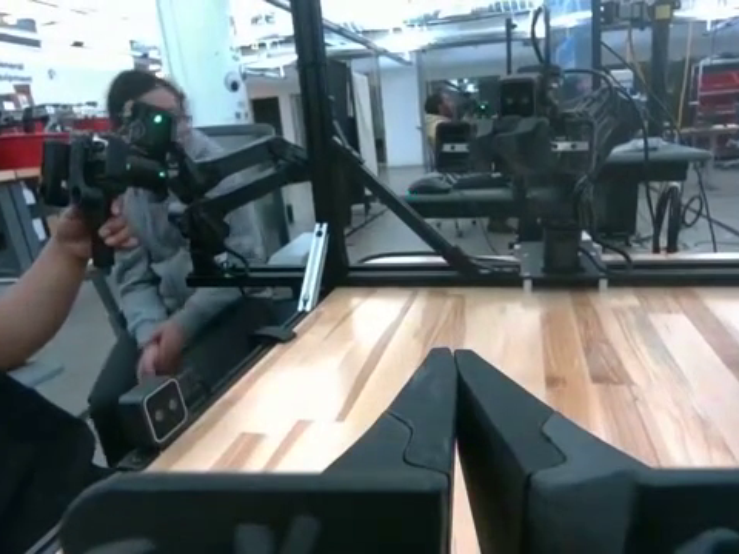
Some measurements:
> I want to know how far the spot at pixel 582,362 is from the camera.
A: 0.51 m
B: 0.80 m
A
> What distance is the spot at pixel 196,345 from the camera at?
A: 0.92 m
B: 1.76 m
A
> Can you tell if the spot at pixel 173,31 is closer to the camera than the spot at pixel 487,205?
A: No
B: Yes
A
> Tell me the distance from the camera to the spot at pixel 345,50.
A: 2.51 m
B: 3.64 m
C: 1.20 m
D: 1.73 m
B
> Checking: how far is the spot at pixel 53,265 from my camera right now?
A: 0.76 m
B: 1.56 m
A
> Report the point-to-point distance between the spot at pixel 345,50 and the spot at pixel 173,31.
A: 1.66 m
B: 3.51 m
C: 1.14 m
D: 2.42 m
C
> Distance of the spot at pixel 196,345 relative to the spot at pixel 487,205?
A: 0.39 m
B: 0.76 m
B
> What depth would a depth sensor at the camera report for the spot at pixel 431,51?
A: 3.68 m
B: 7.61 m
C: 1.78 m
A
